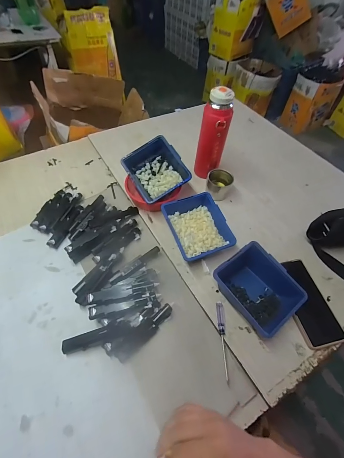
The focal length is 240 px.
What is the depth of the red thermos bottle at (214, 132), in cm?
59.2
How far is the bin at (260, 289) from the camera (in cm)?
45.4
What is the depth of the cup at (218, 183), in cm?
62.3
